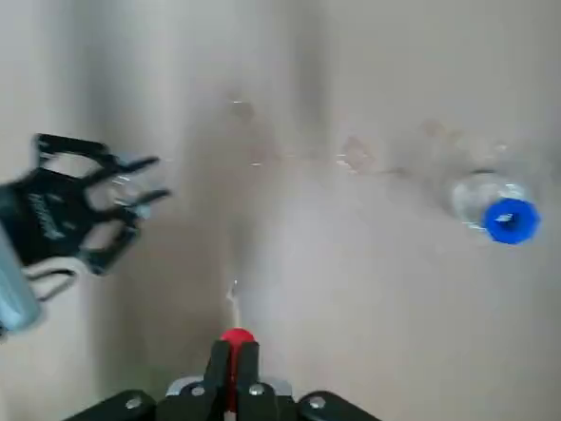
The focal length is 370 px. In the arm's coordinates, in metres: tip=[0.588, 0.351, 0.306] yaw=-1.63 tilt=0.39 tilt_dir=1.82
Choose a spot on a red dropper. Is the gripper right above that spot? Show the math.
Red dropper: at (235, 337)
Spot straight below the gripper: (344, 220)
Error right in the picture ≈ -0.001 m
Error up in the picture ≈ 0.009 m, after correcting for the viewing angle (in raw pixels, the point is below the landing spot)
Picture right, in the arm's axes = (cos(yaw), sin(yaw)) = (cos(-1.63), sin(-1.63)) = (-0.059, -0.998)
Picture up, in the arm's axes = (-sin(yaw), cos(yaw)) = (0.998, -0.059)
Move = error right · picture right + error up · picture up = -0.001 · (-0.059, -0.998) + 0.009 · (0.998, -0.059) = (0.009, 0.000) m
Goal = tip + move = (0.588, 0.351) + (0.009, 0.000) = (0.597, 0.351) m
Length of the move = √(0.009² + 0.000²) = 0.009 m
Lined up (within 0.02 m)? 0.009 < 0.02, so yes
